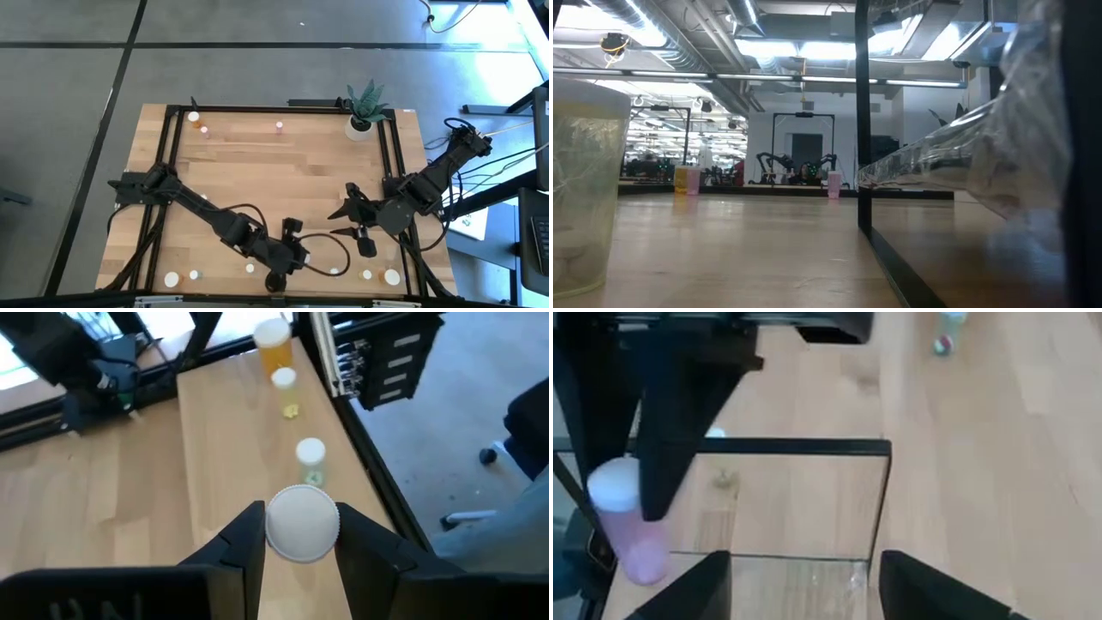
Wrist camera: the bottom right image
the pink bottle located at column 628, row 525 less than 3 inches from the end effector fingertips no
